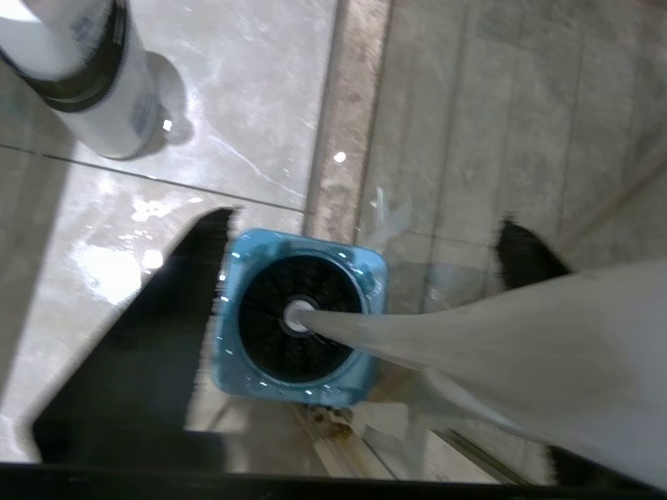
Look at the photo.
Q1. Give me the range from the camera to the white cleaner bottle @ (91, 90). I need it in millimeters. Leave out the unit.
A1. 281

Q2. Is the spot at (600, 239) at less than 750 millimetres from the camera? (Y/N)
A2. Y

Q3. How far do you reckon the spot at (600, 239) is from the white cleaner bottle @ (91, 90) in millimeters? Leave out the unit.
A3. 515

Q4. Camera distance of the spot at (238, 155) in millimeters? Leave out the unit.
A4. 437

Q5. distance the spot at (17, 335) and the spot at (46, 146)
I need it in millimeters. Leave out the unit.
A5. 169

